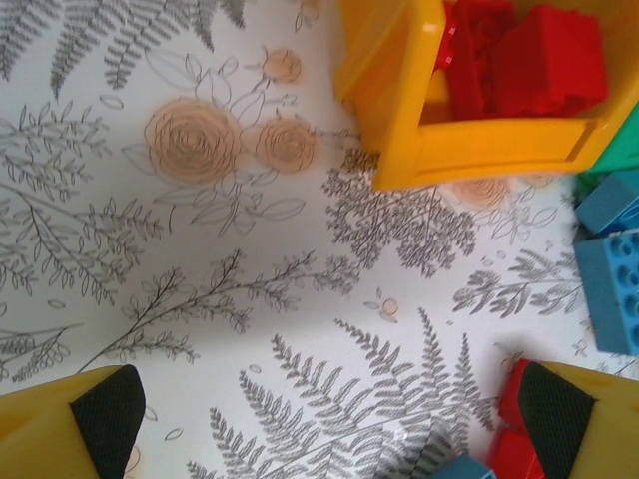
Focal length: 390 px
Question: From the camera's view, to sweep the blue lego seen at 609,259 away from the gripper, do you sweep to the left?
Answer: No

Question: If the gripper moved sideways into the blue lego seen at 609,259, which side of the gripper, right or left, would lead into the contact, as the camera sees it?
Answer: Right

